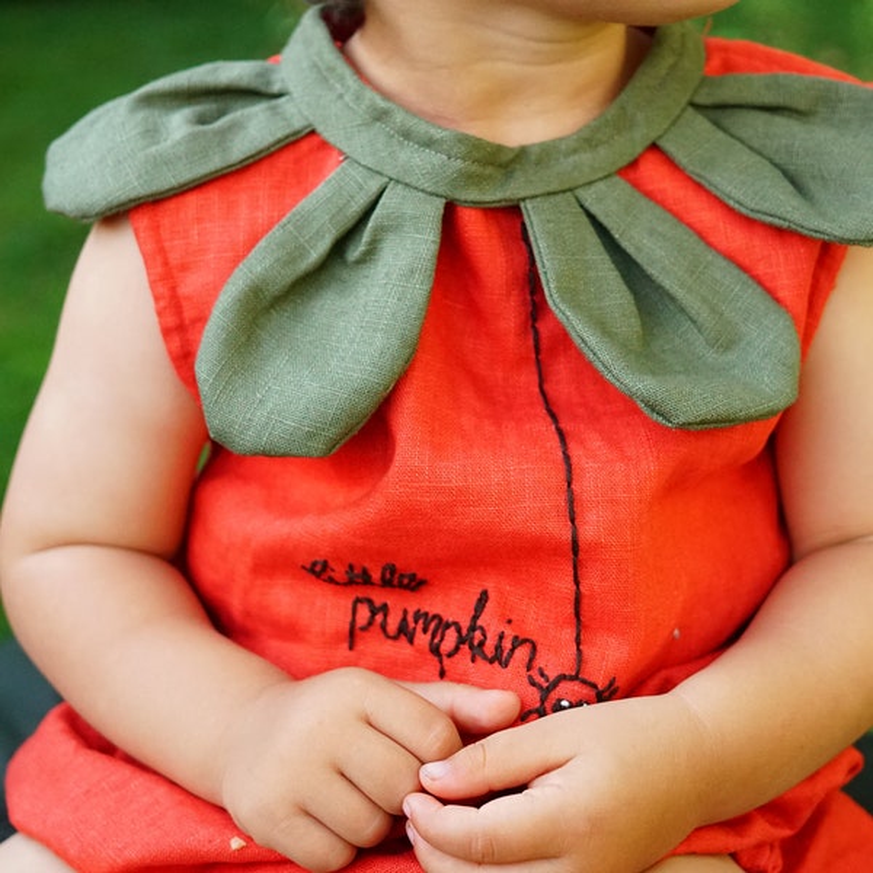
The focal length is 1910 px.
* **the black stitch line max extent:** 14.6 cm
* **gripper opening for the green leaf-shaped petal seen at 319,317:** 6.2 cm
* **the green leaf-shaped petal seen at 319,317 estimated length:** 10.0 cm
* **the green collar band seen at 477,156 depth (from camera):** 62.2 cm
